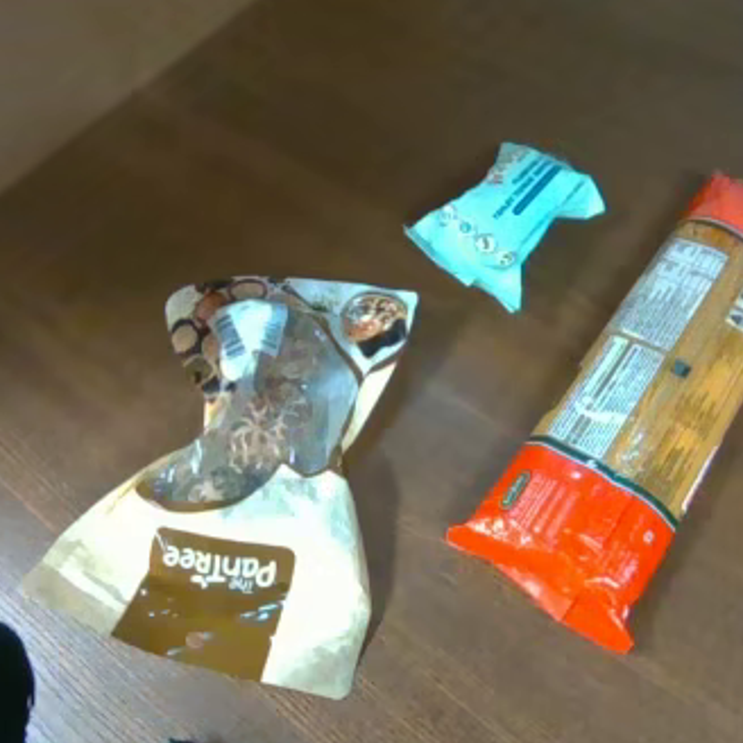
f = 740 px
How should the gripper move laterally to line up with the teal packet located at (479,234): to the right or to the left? right
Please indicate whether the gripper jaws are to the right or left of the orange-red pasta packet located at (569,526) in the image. left
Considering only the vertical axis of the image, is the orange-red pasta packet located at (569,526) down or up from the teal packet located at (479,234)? down
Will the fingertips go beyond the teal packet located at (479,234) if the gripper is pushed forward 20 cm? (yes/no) no
